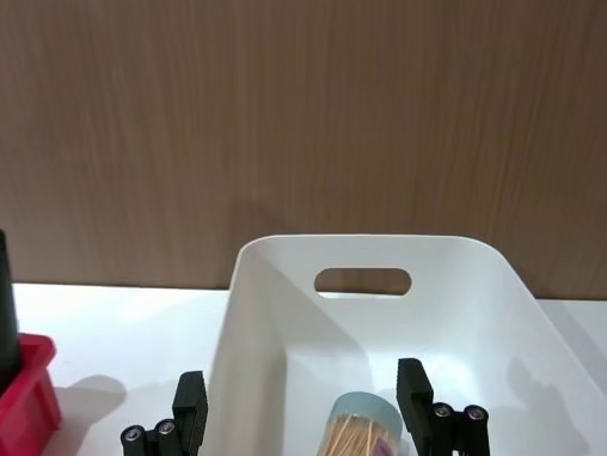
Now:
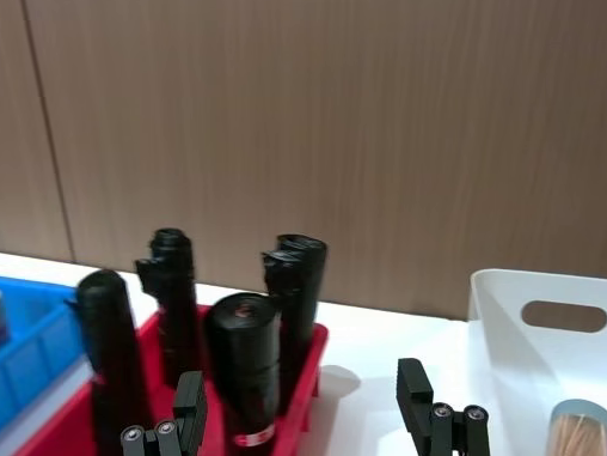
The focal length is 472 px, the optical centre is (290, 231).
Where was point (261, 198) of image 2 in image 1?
out of view
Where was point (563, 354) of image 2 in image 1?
[368, 325]
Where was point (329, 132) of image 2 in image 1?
[62, 67]
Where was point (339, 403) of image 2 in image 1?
[88, 433]
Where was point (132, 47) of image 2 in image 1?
out of view
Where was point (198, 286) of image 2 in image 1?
out of view
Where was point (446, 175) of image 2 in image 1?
[223, 116]
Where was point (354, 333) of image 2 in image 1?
[137, 323]
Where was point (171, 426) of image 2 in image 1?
on the gripper
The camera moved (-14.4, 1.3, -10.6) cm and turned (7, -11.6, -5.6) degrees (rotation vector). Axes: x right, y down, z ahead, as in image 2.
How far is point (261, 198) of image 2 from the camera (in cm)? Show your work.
In image 1: out of view, so can't triangulate
Depth ≈ 61.4 cm
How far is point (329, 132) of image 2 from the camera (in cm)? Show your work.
In image 1: (62, 67)
Lens distortion: small
With the camera's turn undone = (62, 67) rotated by (-7, 11.6, 5.6) degrees = (189, 123)
Disparity in x = 189 - 329 = -140 px
Pixels from centre = 189 - 290 = -101 px
Depth = (focal length × move right - pixels from centre × move ahead) / disparity = (472 × (-14.4) - (-101) × (-10.6)) / (-140) = (-6796.8 - 1070.6) / (-140) = -7867.4 / (-140) = 56.2 cm
